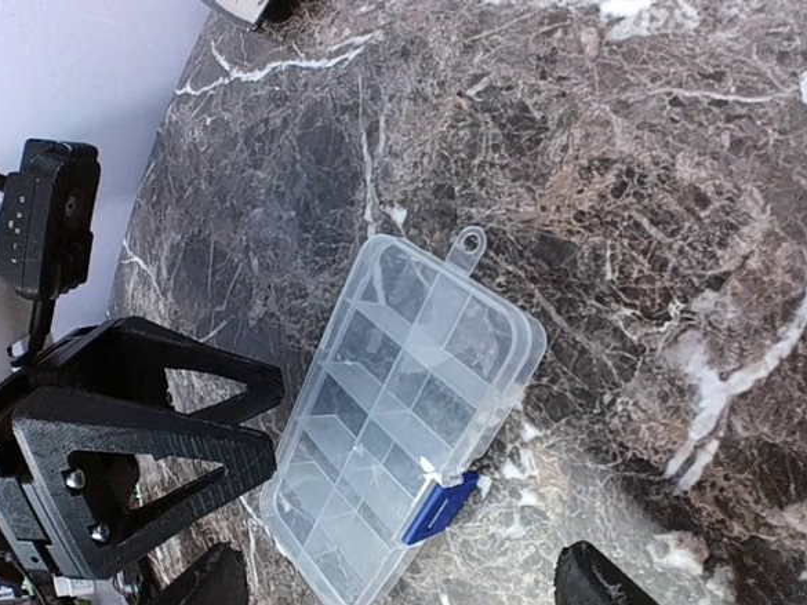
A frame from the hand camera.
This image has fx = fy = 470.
**Question:** With the blue latch as the fixed target, is the organizer located at [426, 359] moved down or up in the image?
**Answer:** Down

**Question:** Along the horizontal axis, does the blue latch sit right of the gripper? Return a boolean.
**Answer:** True

**Question:** Is advancing the gripper 2 centimeters enough to take its fingertips past the blue latch? Return a boolean.
**Answer:** False

**Question:** Moving forward 8 centimeters, would the gripper's fingertips stop short of the organizer located at [426, 359]? Return a boolean.
**Answer:** False

